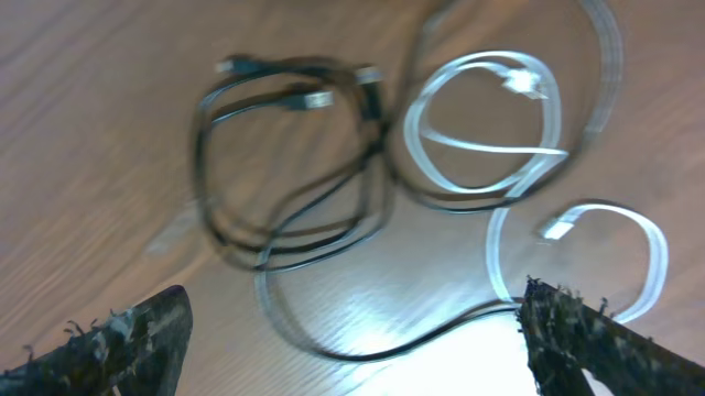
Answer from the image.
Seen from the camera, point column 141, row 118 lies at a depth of 0.298 metres.
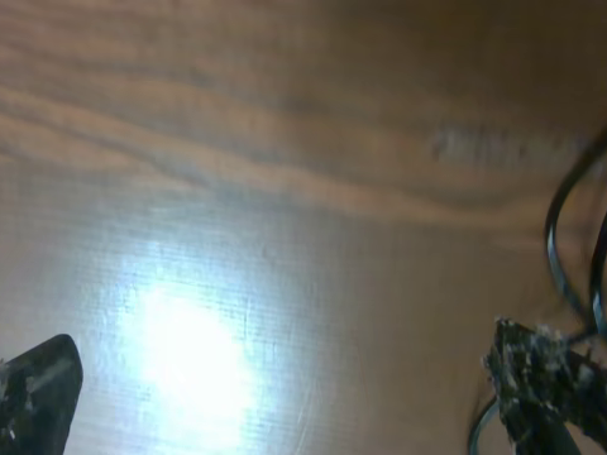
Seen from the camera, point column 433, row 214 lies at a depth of 0.207 metres.
